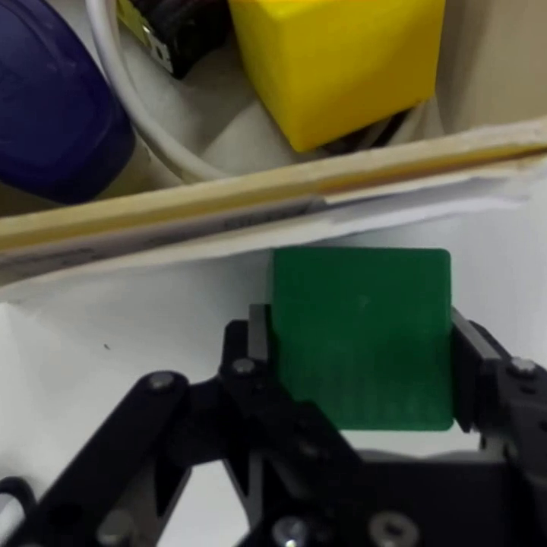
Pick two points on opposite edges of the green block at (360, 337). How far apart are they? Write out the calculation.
Physical size: about 5.2 cm
Endpoints: (360, 248), (360, 430)
Apparent size = 430 - 248 = 182 px
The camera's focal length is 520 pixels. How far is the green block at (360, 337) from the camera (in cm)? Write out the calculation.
Depth = focal length * physical size / apparent size = 520 * 5.2 / 182 = 14.9 cm
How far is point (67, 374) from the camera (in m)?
0.189
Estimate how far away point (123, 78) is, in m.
0.136
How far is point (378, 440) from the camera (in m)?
0.185
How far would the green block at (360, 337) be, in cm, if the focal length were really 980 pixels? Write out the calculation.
Depth = focal length * physical size / apparent size = 980 * 5.2 / 182 = 28.0 cm
